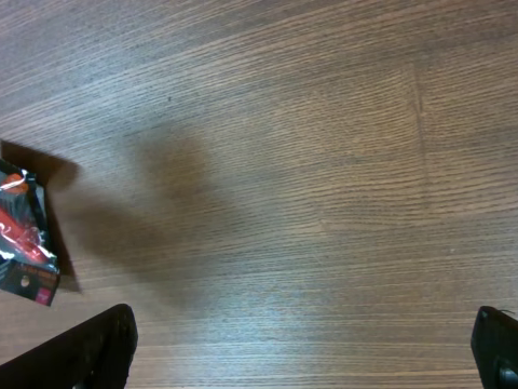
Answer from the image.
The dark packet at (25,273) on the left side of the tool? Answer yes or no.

Yes.

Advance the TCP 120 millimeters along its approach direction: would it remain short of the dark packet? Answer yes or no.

Yes.

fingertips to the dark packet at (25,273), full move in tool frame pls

Left by 265 millimeters / down by 134 millimeters / forward by 193 millimeters.

